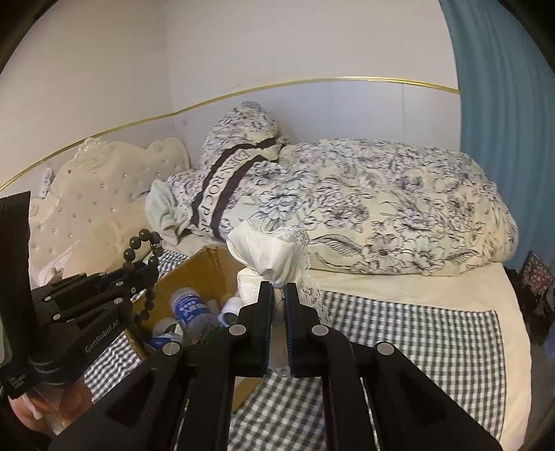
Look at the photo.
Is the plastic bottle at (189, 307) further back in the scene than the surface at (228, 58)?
No.

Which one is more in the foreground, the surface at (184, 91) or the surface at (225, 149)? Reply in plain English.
The surface at (225, 149), by the look of it.

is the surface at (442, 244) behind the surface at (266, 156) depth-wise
No.

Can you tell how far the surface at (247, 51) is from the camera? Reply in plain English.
Depth: 0.990 meters.

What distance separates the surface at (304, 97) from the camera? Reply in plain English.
Around 1.027 meters.

